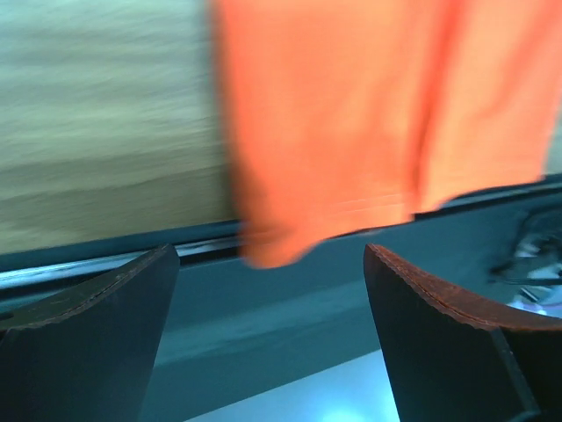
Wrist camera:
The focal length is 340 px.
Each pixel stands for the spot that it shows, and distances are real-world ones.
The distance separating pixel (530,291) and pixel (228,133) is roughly 37.1 cm.
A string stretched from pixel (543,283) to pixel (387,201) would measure 22.1 cm.
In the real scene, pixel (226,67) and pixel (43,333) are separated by 10.4 cm, point to point.
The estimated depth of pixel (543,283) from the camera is 30.2 cm.
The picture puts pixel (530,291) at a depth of 35.6 cm.
